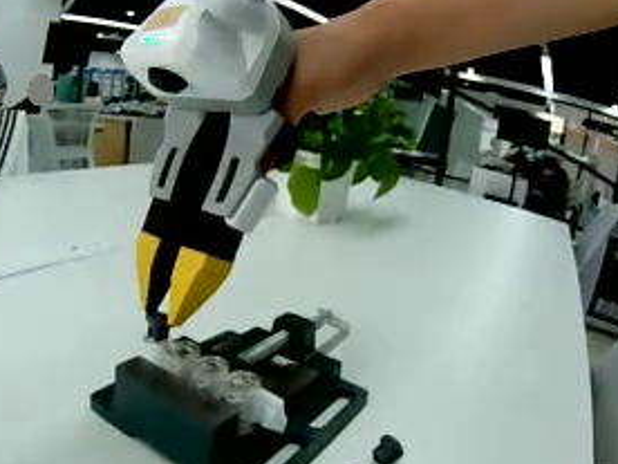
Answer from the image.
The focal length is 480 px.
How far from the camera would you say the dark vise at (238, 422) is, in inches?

approx. 9.2 in

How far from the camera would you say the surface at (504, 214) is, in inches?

approx. 61.3 in

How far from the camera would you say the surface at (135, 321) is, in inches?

approx. 16.0 in

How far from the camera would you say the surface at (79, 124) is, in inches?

approx. 107.1 in

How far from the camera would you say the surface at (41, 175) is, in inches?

approx. 40.6 in

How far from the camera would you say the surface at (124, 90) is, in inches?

approx. 212.3 in

